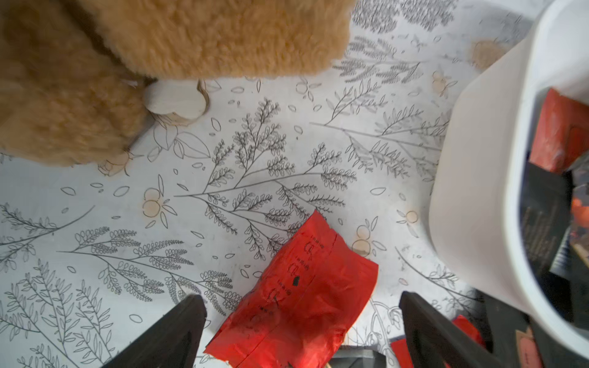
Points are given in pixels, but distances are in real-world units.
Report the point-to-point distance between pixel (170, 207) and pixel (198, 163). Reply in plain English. From pixel (170, 207) to pixel (198, 163) it is 1.2 inches.
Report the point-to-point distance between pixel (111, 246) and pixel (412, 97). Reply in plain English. From pixel (111, 246) to pixel (412, 97) it is 8.8 inches.
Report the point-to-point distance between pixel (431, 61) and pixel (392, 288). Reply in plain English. From pixel (431, 61) to pixel (392, 288) it is 6.3 inches.
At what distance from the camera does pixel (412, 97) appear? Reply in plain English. From where the picture was taken, pixel (412, 97) is about 6.1 inches away.
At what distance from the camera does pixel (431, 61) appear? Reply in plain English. Seen from the camera, pixel (431, 61) lies at a depth of 6.3 inches.
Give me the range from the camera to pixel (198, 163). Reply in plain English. The range from the camera to pixel (198, 163) is 5.4 inches.
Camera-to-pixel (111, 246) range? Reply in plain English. The image puts pixel (111, 246) at a depth of 5.0 inches.
